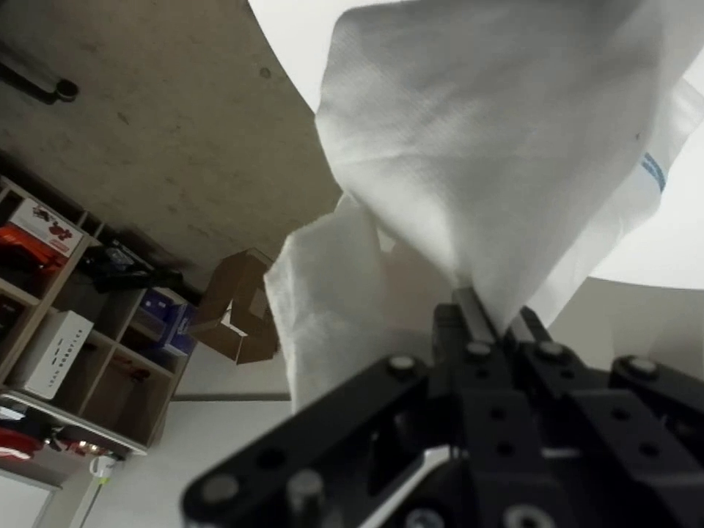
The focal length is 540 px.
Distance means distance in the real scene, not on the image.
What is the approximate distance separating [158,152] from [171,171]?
0.106m

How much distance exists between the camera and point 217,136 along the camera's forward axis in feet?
6.056

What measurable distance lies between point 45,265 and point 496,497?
2962 millimetres

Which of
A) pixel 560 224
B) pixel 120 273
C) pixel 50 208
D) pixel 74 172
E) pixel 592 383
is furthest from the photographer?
pixel 120 273

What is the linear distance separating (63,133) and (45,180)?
441 millimetres

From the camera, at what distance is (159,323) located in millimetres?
2923

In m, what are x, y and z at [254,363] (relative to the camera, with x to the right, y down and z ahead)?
(-0.468, 0.482, 2.636)

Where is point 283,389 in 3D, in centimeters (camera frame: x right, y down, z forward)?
(-30.4, 55.9, 242.2)

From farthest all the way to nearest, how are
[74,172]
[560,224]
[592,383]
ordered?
[74,172]
[560,224]
[592,383]

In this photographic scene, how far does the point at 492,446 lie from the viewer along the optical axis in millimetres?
89

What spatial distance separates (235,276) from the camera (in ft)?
8.284

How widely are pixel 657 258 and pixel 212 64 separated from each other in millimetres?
1333

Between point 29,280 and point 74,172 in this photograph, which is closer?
point 74,172

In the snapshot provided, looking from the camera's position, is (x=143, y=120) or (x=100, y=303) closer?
(x=143, y=120)

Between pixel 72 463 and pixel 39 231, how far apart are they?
135.4 centimetres

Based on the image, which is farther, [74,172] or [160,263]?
[160,263]

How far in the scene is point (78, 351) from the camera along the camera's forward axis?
2.589 m

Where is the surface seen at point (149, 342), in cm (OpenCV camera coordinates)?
(-106.9, 41.4, 291.2)

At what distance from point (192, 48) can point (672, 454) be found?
1.682 m

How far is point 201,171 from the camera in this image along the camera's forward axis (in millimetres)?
2050

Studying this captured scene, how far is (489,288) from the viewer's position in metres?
0.168

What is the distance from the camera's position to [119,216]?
98.28 inches

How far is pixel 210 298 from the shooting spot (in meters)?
2.602
